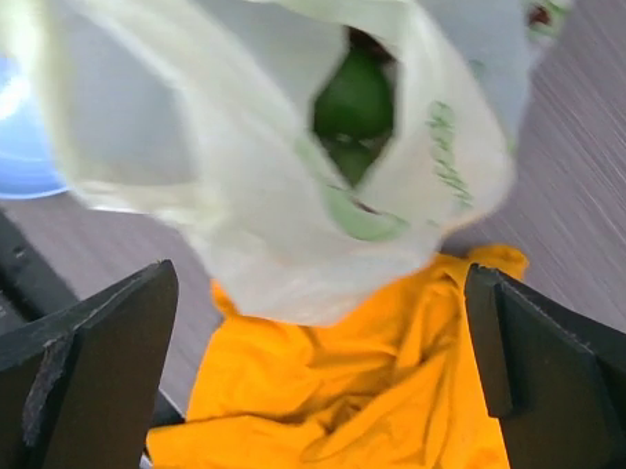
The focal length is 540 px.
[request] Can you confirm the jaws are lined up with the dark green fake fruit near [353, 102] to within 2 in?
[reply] no
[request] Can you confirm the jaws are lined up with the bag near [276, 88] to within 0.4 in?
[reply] no
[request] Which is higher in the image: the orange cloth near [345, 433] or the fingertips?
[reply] the fingertips
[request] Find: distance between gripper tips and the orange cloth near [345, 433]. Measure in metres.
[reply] approx. 0.289 m
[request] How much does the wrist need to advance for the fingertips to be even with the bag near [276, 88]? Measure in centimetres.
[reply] approx. 5.5 cm
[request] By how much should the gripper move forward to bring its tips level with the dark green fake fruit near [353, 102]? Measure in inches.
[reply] approx. 8.4 in
